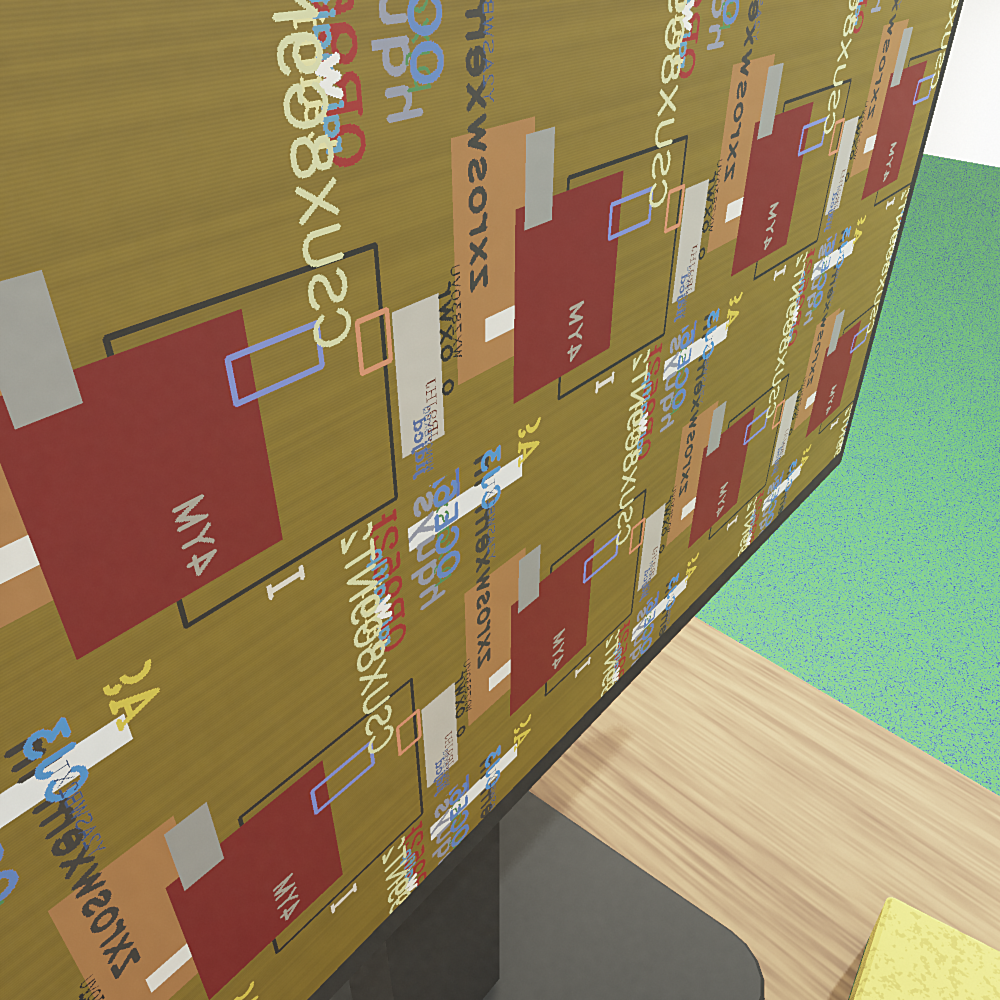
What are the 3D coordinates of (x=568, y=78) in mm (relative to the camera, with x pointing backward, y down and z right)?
(-168, -82, 13)

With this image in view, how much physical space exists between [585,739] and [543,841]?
7.5 cm

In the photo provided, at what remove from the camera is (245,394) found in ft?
0.446

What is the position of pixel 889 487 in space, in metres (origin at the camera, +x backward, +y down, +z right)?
(-1.851, -0.027, 0.831)

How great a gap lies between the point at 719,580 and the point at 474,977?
0.186 meters

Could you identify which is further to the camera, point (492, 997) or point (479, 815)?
point (492, 997)

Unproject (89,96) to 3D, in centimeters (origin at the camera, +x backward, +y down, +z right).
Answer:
(-10.2, -4.7, -4.8)

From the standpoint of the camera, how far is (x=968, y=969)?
34.2 cm

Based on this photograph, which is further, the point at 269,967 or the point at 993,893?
the point at 993,893

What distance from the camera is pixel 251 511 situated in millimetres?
146

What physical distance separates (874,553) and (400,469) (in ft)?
5.476

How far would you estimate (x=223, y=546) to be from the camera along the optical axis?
14.4 cm

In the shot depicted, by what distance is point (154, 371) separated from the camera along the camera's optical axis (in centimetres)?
12.2

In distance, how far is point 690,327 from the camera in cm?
25.2

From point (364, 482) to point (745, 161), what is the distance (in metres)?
0.150

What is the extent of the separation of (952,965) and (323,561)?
327 millimetres

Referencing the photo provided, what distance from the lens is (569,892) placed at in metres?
0.396

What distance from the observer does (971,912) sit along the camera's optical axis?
0.399 meters

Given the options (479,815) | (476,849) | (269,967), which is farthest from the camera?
(476,849)

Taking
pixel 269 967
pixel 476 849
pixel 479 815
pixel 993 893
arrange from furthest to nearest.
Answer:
pixel 993 893 > pixel 476 849 > pixel 479 815 > pixel 269 967

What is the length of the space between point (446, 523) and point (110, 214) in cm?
10.0

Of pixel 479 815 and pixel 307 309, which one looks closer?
pixel 307 309

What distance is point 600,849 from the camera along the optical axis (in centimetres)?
41.4
